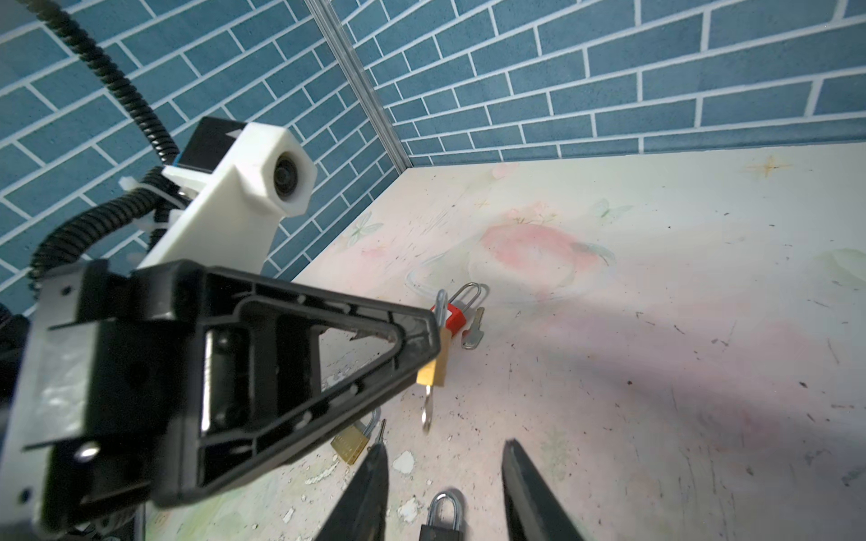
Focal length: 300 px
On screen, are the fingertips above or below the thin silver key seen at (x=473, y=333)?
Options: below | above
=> below
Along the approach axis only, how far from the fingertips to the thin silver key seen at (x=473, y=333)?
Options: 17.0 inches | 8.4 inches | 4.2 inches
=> 8.4 inches
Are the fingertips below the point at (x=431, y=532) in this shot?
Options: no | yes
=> no
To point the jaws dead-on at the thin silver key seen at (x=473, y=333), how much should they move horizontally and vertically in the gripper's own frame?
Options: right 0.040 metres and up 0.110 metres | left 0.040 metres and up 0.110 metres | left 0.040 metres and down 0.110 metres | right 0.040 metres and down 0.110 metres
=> right 0.040 metres and down 0.110 metres
